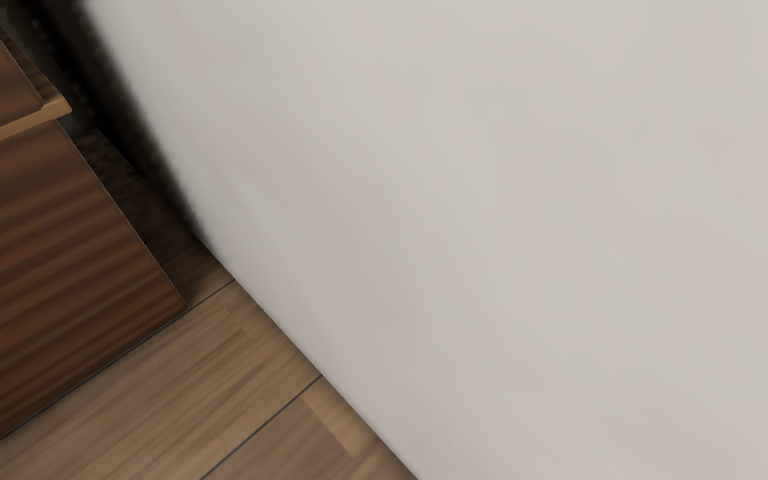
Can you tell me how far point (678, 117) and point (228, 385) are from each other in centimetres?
79.6

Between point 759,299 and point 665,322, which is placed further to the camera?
point 665,322

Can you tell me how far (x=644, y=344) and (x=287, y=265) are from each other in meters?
0.413

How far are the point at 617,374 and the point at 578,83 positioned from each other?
0.429 ft

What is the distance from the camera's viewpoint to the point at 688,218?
0.134m

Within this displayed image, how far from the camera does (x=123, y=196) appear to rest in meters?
1.073

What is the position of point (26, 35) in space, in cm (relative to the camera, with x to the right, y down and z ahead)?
(-80.8, -46.2, 102.6)

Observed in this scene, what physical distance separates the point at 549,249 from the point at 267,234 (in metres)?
0.387

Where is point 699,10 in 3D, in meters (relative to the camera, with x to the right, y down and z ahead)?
(0.072, -0.053, 0.104)

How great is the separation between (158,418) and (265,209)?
1.634ft

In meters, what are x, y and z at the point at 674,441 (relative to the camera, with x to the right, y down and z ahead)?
(0.125, 0.087, 0.196)

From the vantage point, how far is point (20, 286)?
61.5 cm

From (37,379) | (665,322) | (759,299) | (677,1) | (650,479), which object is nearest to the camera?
(677,1)

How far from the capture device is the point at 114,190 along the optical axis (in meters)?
1.087

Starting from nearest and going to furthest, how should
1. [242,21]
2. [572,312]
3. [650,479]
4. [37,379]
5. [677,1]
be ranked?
[677,1], [572,312], [650,479], [242,21], [37,379]

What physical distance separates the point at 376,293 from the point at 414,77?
0.684ft

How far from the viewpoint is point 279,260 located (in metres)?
0.545

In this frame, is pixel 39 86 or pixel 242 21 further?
pixel 39 86

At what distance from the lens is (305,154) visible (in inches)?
12.31

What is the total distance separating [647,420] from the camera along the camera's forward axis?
201mm

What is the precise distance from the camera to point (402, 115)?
0.208m

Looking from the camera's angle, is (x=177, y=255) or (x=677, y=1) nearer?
(x=677, y=1)

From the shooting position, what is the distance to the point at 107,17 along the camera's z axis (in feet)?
1.635
